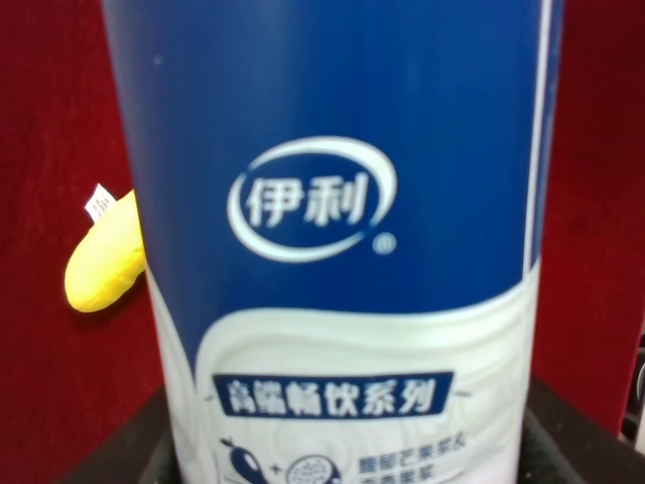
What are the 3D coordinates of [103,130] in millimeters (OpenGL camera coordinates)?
(-151, 77, -421)

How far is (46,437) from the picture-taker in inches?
15.40

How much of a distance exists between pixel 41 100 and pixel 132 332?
0.575ft

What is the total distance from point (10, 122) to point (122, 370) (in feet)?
0.623

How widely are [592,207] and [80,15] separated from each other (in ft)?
1.210

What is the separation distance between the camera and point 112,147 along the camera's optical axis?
418 mm

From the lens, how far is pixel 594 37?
0.402 meters

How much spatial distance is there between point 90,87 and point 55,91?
25 mm

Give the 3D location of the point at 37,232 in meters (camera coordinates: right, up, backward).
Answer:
(-0.194, 0.007, -0.418)

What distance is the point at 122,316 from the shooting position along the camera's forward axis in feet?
1.312

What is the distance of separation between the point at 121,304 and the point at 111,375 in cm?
4.5

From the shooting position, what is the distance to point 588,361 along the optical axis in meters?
0.375

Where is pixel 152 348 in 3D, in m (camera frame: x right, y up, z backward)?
(-0.110, -0.067, -0.393)

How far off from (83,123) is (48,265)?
99mm

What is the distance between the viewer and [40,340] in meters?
0.404

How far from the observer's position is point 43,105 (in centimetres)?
42.9

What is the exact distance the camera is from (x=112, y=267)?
0.372m

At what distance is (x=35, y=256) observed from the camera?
41.6 centimetres

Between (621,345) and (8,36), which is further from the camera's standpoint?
(8,36)
